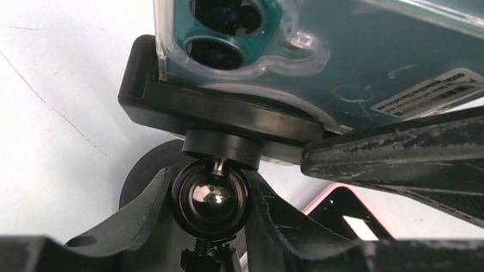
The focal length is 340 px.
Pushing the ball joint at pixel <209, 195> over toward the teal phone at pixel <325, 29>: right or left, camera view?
right
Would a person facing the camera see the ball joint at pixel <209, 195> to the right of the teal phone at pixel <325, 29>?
yes
